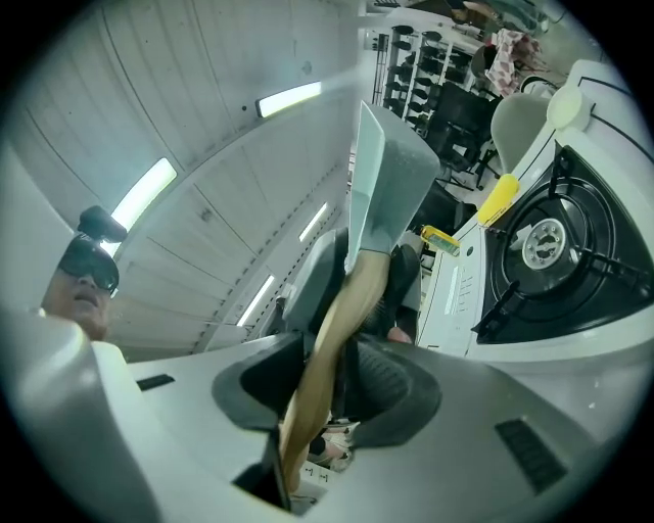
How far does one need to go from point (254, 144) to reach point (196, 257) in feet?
5.243

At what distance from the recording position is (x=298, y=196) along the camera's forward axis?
3.062 m

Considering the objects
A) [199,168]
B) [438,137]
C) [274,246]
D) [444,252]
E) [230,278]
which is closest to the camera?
[444,252]

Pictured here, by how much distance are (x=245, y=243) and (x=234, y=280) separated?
69.6 cm

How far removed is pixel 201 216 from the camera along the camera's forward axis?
4.751 ft

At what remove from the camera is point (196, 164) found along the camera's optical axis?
3.451 ft

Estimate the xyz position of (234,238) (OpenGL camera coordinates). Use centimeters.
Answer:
(-134.8, 30.9, -207.3)

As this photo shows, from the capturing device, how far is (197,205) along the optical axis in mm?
1348

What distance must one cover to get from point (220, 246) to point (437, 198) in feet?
8.253

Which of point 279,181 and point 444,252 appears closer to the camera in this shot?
point 444,252

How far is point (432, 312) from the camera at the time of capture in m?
0.418

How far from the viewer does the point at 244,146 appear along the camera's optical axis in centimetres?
147.4

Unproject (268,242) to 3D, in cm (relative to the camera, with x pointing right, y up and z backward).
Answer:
(-112.3, 32.8, -288.5)

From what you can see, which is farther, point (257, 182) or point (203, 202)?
point (257, 182)

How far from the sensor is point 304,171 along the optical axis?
276.7 cm

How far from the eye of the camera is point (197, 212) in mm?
1383

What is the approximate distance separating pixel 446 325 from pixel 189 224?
2151 millimetres

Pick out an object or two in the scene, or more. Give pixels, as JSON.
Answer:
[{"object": "handle", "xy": [337, 348]}, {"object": "burner", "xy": [557, 251]}, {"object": "pan", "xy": [388, 194]}]
